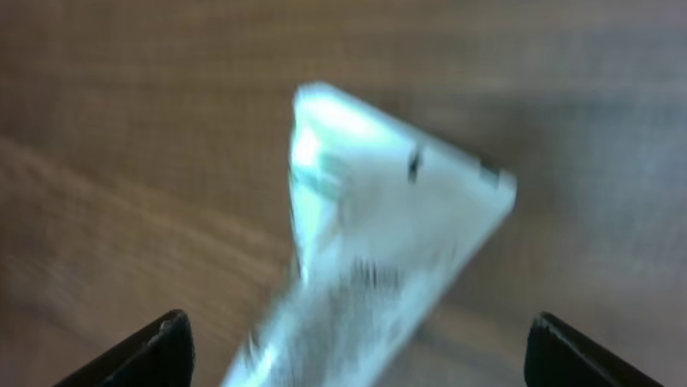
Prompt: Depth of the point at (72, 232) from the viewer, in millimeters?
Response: ~223 mm

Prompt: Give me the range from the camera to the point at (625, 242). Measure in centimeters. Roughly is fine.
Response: ~14 cm

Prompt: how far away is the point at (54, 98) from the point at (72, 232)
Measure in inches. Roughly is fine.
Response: ~3 in

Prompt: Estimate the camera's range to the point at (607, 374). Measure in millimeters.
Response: ~67 mm

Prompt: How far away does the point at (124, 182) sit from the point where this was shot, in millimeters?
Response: ~211 mm

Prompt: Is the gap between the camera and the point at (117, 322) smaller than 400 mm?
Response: yes

